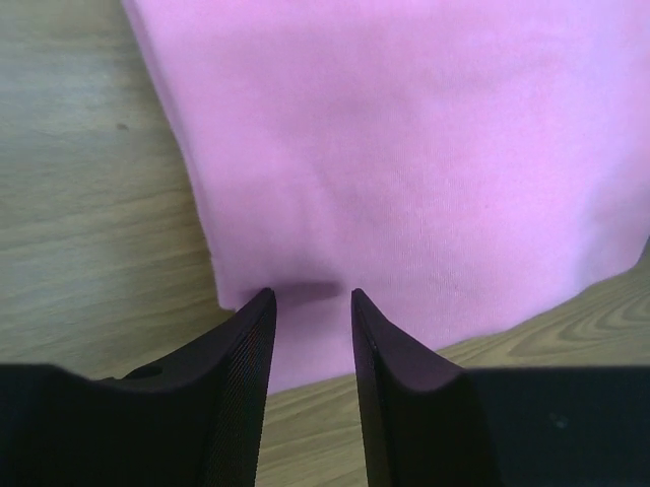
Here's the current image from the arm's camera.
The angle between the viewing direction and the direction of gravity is 27 degrees.
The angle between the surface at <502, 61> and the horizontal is 10 degrees.
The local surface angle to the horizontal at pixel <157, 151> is 0 degrees.
